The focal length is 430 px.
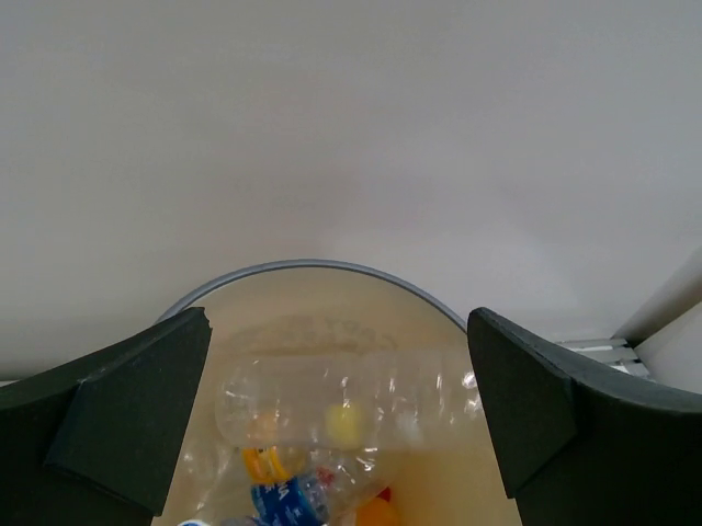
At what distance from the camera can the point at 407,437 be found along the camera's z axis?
35.2cm

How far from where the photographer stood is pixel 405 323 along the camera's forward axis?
33.2cm

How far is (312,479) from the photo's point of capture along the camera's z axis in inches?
13.69

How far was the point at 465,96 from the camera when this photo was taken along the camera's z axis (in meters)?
0.337

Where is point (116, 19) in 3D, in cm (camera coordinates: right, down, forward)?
(-14.1, -14.8, 25.2)

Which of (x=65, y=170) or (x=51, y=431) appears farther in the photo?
(x=65, y=170)

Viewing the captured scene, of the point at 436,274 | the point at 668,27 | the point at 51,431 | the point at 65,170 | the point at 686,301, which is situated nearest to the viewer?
the point at 51,431

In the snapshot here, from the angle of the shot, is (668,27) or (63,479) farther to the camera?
(668,27)

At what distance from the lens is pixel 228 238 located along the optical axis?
0.389 metres

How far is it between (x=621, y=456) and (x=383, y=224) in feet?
1.180

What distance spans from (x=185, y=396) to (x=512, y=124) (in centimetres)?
34.0

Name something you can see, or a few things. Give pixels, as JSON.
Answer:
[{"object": "blue label", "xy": [287, 499]}, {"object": "larger clear unlabelled bottle", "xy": [351, 400]}]

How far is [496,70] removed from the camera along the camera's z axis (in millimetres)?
326

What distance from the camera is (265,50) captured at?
282 mm

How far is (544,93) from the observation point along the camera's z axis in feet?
1.147

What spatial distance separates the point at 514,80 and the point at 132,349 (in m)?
0.339

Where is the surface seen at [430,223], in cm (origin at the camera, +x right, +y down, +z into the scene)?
(7.6, -4.6, 42.8)

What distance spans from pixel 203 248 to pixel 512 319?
1.387ft
